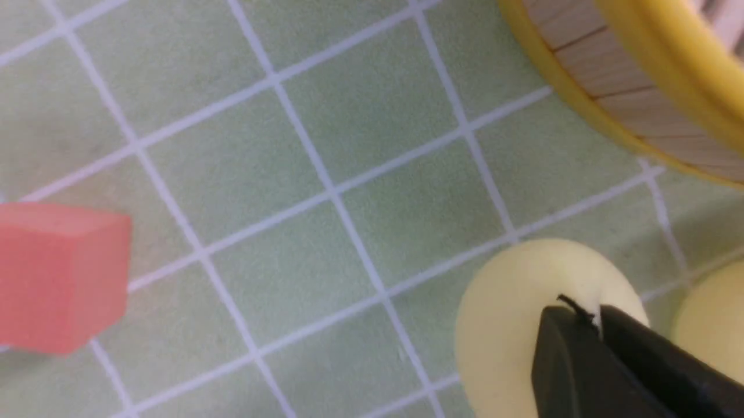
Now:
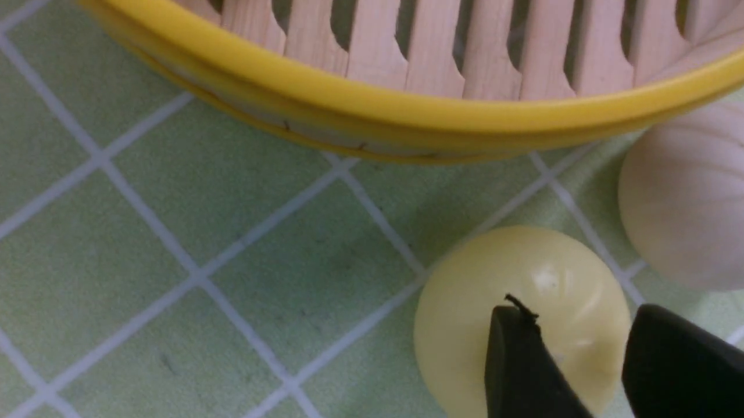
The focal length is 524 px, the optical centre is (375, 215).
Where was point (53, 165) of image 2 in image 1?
[413, 134]
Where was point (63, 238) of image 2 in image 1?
[408, 188]
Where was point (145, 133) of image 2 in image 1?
[482, 123]
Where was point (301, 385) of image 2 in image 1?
hidden
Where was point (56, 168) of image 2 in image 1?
[415, 137]
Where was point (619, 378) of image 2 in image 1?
on the gripper
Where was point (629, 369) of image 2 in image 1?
on the gripper
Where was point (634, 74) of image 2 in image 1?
out of view
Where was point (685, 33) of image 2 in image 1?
out of view
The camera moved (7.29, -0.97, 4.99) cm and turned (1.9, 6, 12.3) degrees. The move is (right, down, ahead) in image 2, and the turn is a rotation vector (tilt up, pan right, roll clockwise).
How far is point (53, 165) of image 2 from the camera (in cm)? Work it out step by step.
Same point in image 1: (413, 134)
Lens distortion: small
With the camera's turn undone = (413, 134) rotated by (-1.9, -6, -12.3) degrees = (342, 151)
Disparity in x = 342 - 53 = 289 px
Pixels from centre = 342 - 375 = -33 px
Depth = (focal length × move right - pixels from centre × move ahead) / disparity = (524 × 7.29 - (-33) × 4.99) / 289 = (3819.96 - (-164.67)) / 289 = 3984.63 / 289 = 13.8 cm
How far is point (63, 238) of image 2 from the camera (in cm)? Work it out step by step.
Same point in image 1: (408, 188)
Lens distortion: small
With the camera's turn undone = (408, 188) rotated by (-1.9, -6, -12.3) degrees = (349, 205)
Disparity in x = 349 - 63 = 286 px
Pixels from centre = 349 - 375 = -26 px
Depth = (focal length × move right - pixels from centre × move ahead) / disparity = (524 × 7.29 - (-26) × 4.99) / 286 = (3819.96 - (-129.74)) / 286 = 3949.7 / 286 = 13.8 cm
